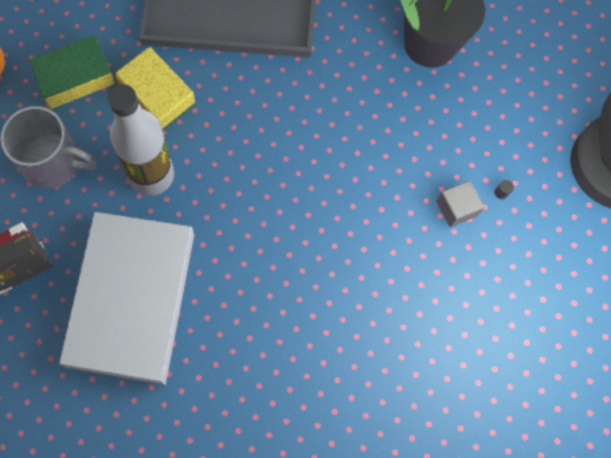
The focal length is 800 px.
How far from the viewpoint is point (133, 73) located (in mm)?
1036

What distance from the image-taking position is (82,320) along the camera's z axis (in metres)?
0.937

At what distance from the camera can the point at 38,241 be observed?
97.7 centimetres

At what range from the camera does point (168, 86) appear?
1033 millimetres

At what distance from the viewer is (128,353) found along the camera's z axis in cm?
92.9

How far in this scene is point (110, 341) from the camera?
93.2 centimetres

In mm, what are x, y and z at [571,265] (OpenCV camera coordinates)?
(327, 44, 1030)

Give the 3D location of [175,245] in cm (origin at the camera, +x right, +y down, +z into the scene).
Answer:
(-16.1, 2.0, 97.0)

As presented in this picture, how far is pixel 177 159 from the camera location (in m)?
1.043

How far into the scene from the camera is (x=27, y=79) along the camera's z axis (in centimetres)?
106.5

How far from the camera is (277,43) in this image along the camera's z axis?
3.593ft
